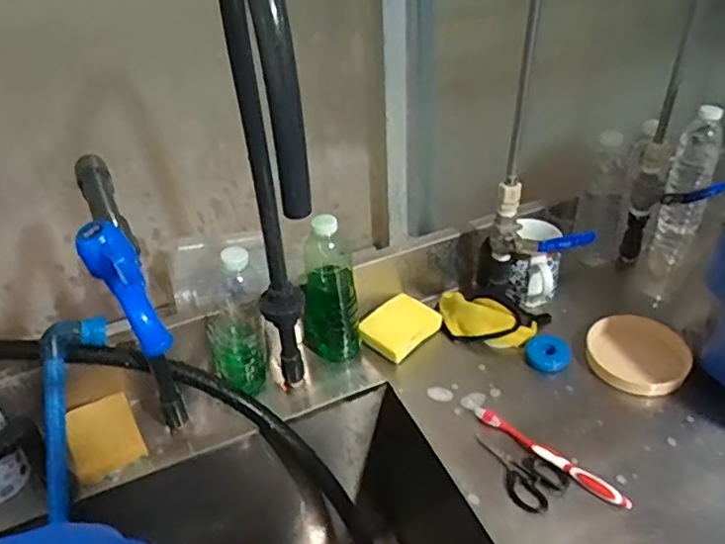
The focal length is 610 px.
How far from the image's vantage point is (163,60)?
0.709m

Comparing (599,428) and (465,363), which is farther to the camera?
(465,363)

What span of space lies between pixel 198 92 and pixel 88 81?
123 millimetres

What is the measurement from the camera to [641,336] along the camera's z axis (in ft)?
2.635

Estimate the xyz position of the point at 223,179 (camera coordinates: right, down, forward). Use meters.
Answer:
(-0.187, -0.124, 0.813)

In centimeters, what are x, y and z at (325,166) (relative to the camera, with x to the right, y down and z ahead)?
(-5.2, -15.1, 86.9)

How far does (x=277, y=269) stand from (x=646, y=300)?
56.7cm

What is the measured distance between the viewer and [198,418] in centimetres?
74.8

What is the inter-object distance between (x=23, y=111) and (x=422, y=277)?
0.545 meters

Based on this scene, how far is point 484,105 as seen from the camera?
117.3 cm

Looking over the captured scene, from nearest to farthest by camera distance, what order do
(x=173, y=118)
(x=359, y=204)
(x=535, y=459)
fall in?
(x=535, y=459), (x=173, y=118), (x=359, y=204)

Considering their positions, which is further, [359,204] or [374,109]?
[359,204]

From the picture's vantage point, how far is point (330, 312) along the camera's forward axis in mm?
764

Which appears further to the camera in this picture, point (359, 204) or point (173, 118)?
point (359, 204)

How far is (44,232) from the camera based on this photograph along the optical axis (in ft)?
2.475

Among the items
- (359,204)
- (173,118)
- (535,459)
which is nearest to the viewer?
(535,459)

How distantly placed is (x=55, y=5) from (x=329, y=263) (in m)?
0.407

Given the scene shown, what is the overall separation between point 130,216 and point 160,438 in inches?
11.42

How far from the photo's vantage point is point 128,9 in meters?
0.663

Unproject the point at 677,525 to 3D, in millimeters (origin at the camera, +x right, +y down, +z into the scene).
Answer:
(320, 258, 617)

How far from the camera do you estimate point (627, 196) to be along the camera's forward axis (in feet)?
2.876

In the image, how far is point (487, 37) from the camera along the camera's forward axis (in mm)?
1050

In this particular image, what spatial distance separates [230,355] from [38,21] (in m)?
0.420
